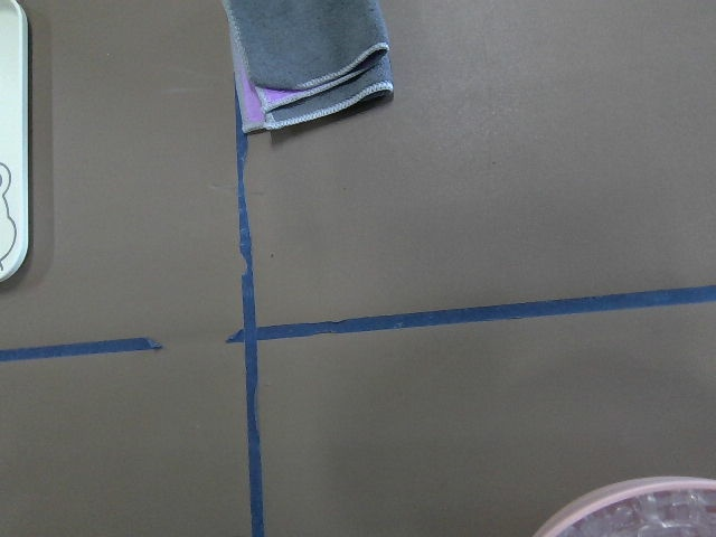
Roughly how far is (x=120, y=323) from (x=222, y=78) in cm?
21.4

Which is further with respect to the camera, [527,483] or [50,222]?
[50,222]

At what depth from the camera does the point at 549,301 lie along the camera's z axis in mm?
344

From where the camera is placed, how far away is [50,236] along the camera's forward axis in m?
0.44

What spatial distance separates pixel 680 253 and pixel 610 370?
8.7 centimetres

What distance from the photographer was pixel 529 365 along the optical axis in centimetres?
34.1

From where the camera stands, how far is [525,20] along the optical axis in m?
0.37

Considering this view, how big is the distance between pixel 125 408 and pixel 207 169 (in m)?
0.20

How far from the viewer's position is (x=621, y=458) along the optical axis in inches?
12.70

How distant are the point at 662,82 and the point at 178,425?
0.42m

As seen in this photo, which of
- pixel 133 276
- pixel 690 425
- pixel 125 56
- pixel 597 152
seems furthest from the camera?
pixel 125 56

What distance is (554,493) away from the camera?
1.079 feet

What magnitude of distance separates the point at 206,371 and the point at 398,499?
168 millimetres

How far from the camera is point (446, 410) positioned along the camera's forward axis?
1.147ft

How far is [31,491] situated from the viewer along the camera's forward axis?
0.41 m

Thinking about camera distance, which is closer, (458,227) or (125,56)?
(458,227)

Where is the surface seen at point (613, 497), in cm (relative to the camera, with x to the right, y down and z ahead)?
(11.5, 10.4, 23.3)

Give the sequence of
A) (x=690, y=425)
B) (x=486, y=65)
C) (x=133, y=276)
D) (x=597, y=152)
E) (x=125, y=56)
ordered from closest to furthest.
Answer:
(x=690, y=425) < (x=597, y=152) < (x=486, y=65) < (x=133, y=276) < (x=125, y=56)

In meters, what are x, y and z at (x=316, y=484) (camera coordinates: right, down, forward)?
(-0.030, 0.153, 0.363)

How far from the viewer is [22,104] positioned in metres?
0.46

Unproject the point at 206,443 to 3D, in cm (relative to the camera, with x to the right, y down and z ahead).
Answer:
(-11.4, 13.2, 38.5)

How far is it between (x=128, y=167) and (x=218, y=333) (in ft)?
0.53

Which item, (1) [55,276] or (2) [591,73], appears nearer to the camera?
(2) [591,73]
